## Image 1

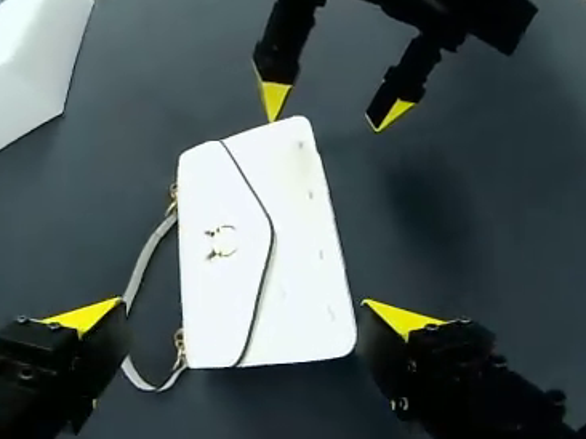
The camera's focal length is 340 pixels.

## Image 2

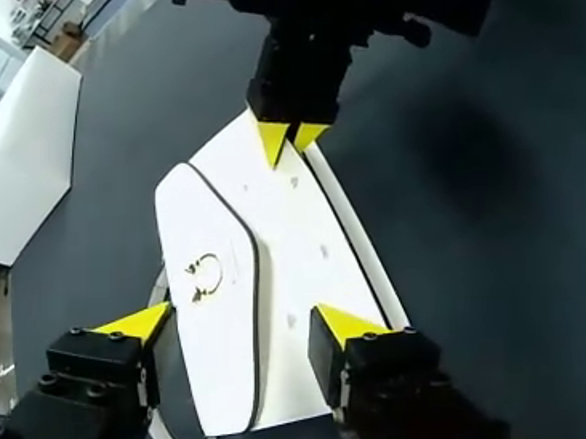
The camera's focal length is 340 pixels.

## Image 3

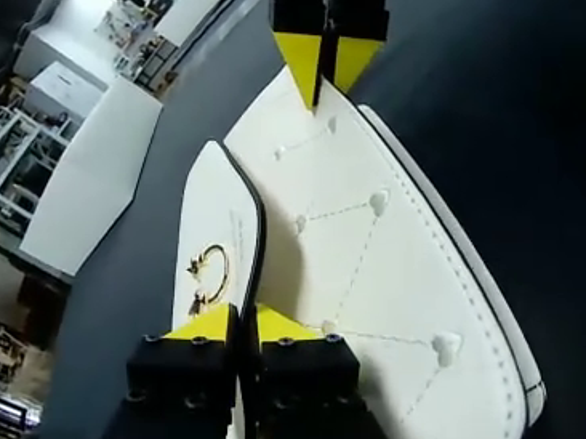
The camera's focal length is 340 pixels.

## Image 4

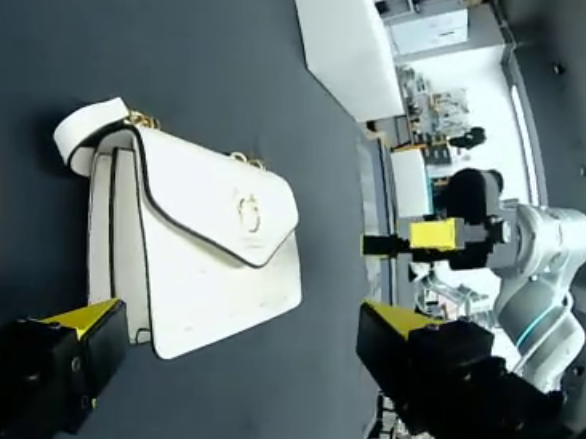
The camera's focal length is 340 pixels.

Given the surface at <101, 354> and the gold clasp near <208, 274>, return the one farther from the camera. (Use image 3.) The surface at <101, 354>.
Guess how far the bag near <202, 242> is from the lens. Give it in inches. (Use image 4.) Approx. 8.0 in.
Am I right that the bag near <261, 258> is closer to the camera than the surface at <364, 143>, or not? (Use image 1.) Yes.
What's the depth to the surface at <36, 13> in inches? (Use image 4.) Approx. 5.6 in.
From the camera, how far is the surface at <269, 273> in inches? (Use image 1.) Approx. 9.7 in.
